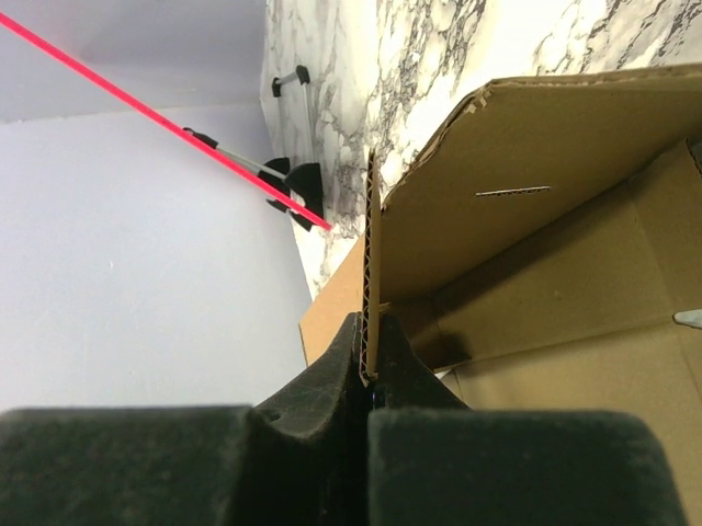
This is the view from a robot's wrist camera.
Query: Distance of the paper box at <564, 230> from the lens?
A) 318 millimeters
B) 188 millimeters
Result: B
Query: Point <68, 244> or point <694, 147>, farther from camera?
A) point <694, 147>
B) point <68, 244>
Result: B
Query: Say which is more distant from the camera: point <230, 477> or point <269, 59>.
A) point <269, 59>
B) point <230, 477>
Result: A
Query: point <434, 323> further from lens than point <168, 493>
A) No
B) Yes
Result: B
